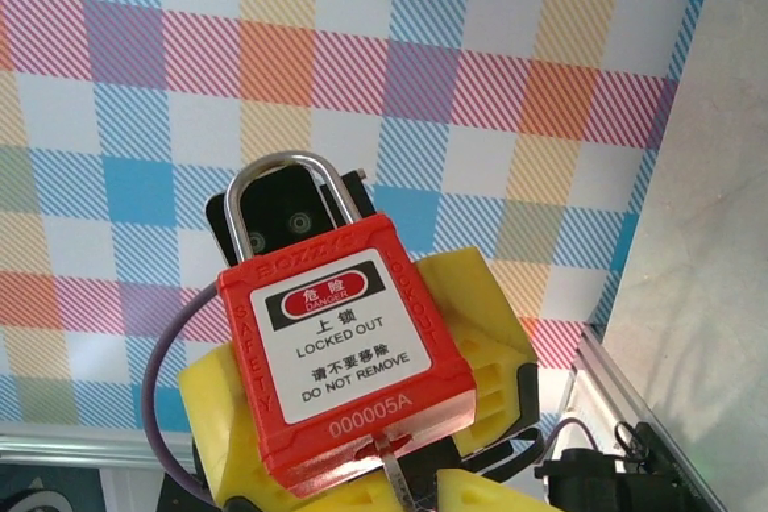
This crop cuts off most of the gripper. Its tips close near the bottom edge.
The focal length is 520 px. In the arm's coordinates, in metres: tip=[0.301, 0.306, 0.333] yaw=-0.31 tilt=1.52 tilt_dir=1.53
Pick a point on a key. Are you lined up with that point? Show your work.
Key: pixel (401, 491)
Going straight down, the gripper lands at: (423, 496)
Gap right in the picture ≈ 0.010 m (as if seen from straight overhead; perspective puts the point's pixel left of the landing spot)
Gap up in the picture ≈ -0.005 m
Picture right, in the arm's axes = (cos(yaw), sin(yaw)) = (cos(-0.31), sin(-0.31)) = (0.952, -0.305)
Picture up, in the arm's axes = (-sin(yaw), cos(yaw)) = (0.305, 0.952)
Move = gap right · picture right + gap up · picture up = 0.010 · (0.952, -0.305) + (-0.005) · (0.305, 0.952) = (0.008, -0.008) m
Target = tip + move = (0.301, 0.306) + (0.008, -0.008) = (0.309, 0.298) m
Length of the move = √(0.008² + (-0.008)²) = 0.011 m
Lined up (within 0.02 m)? 0.011 < 0.02, so yes
